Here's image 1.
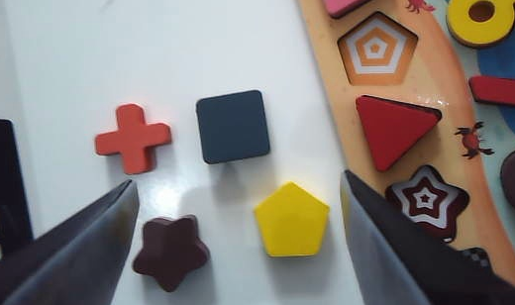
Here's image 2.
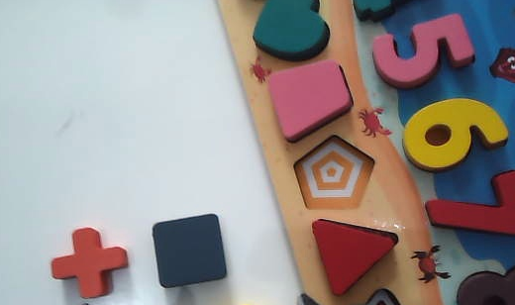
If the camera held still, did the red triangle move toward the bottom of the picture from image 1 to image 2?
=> Yes.
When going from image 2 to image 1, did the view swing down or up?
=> Down.
